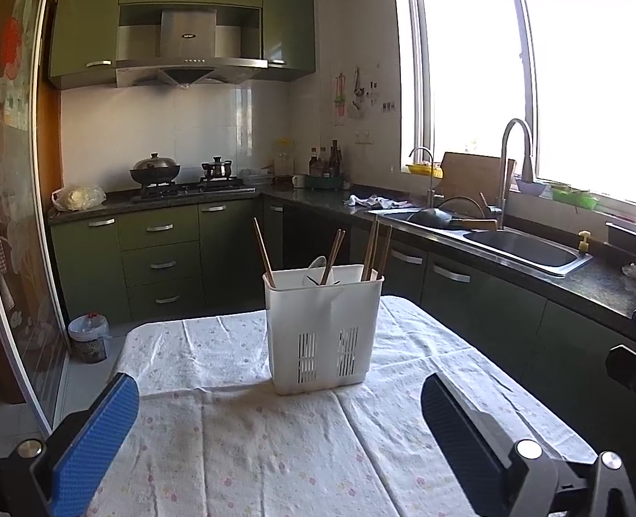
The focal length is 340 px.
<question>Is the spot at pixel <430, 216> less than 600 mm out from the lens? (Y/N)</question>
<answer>N.</answer>
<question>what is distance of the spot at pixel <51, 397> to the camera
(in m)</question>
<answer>About 1.058 m.</answer>
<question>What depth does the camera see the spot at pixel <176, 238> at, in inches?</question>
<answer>About 72.8 in.</answer>
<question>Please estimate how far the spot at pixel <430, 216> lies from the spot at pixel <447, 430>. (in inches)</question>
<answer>About 48.3 in.</answer>
